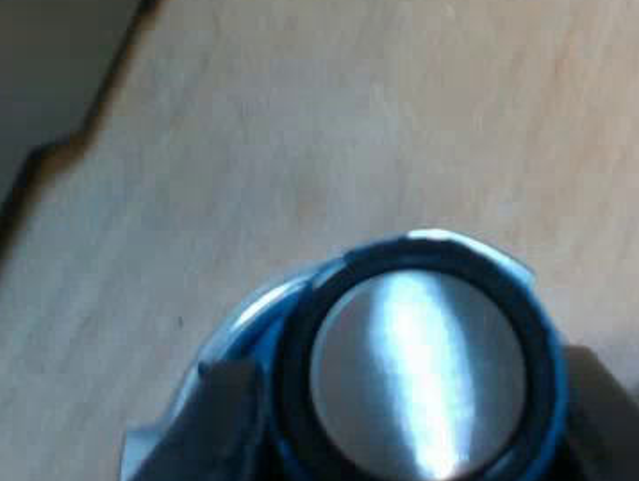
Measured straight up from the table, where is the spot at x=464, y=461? 116 mm
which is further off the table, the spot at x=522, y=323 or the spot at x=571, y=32 The spot at x=522, y=323
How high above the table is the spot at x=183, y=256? 0 mm
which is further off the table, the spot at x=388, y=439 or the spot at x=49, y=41 The spot at x=388, y=439
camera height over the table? 205 mm
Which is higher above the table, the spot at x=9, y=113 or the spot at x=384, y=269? The spot at x=384, y=269
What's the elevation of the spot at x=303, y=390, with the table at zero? 117 mm
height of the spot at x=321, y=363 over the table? 117 mm
